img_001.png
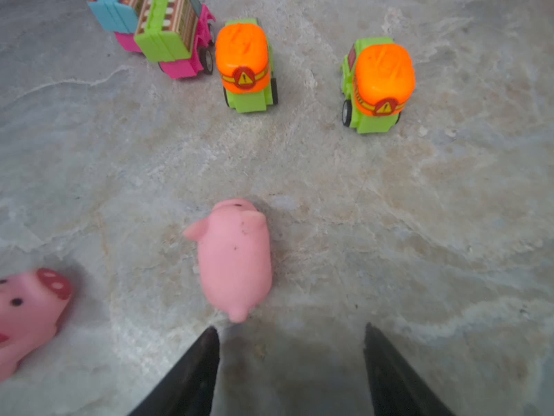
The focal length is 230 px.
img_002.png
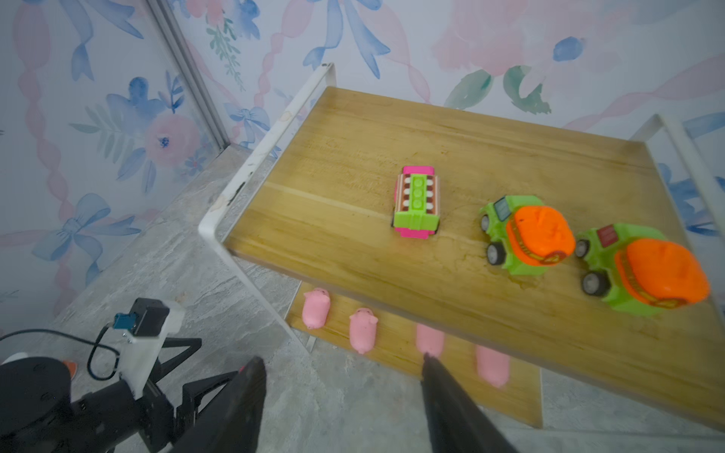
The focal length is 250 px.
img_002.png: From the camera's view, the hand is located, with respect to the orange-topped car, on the left.
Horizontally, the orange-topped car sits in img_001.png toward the right.
